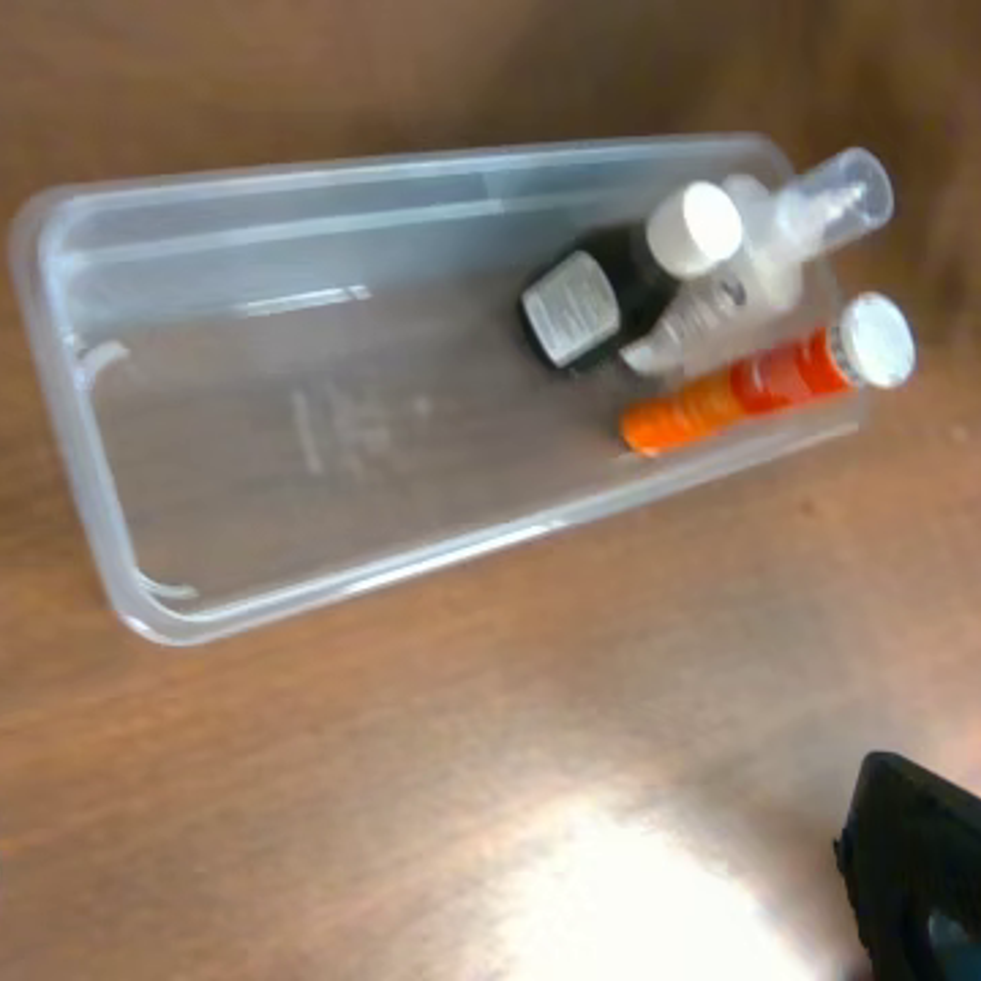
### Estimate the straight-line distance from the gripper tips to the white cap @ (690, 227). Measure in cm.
29.3 centimetres.

